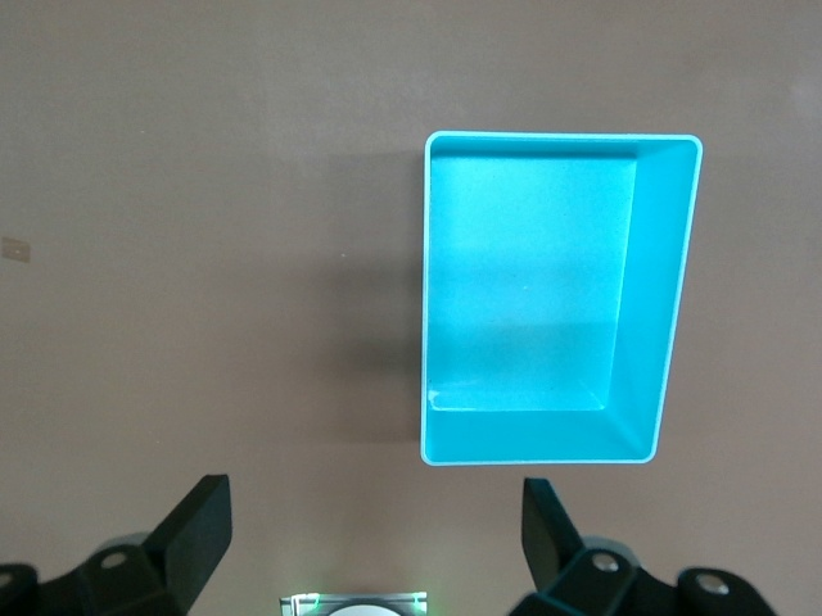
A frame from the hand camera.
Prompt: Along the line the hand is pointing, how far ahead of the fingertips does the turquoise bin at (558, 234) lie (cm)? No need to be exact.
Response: 39 cm from the fingertips.

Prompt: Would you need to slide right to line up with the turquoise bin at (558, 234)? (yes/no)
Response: Yes.

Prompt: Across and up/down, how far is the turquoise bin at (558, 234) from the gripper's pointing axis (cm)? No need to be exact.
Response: Move the gripper 17 cm to the right and 10 cm up.

